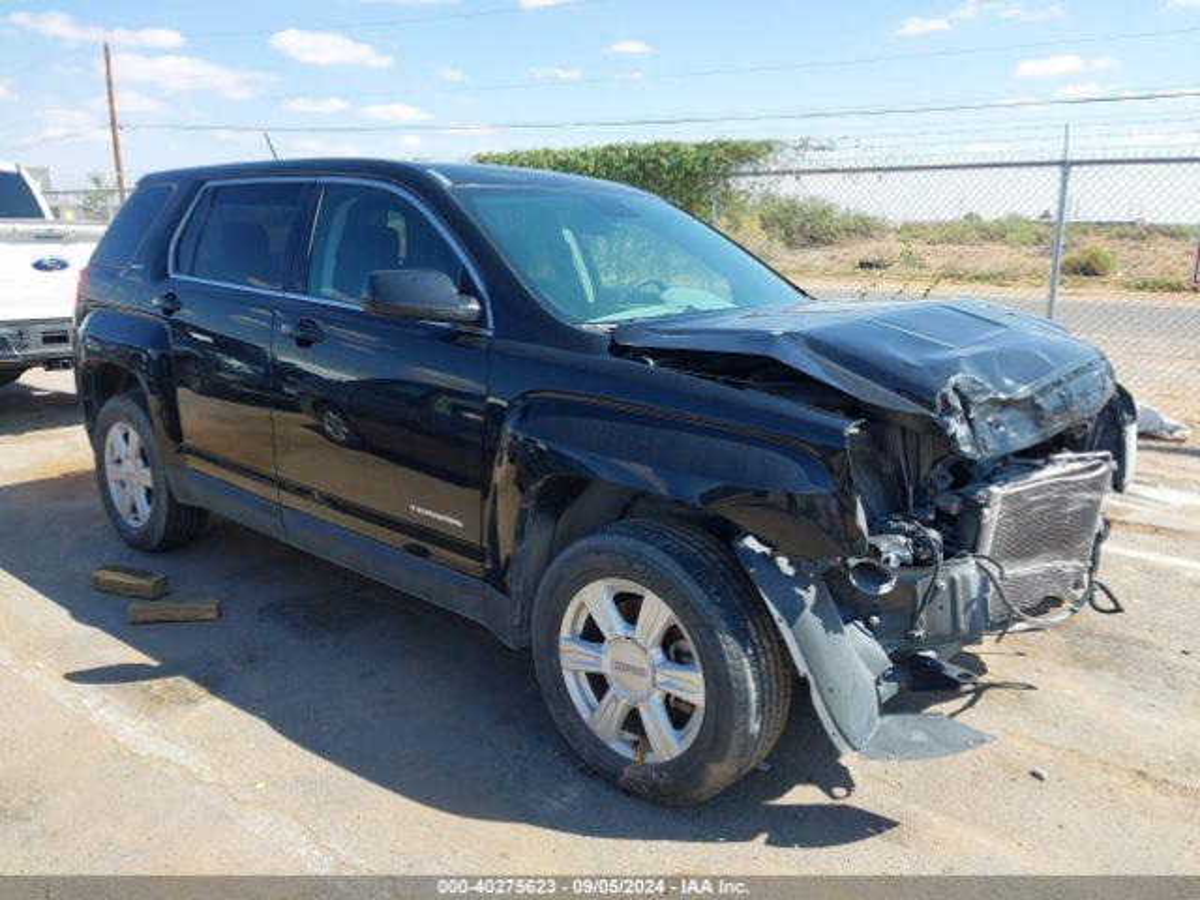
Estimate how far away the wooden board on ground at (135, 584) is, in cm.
482.0
